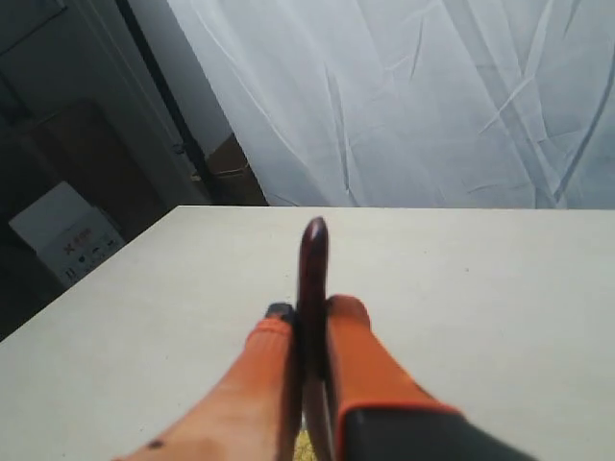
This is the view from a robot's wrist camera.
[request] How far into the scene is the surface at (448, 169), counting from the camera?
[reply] 59.5 cm.
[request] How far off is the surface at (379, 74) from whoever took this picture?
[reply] 57.4 cm.
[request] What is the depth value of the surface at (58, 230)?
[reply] 135.7 cm.
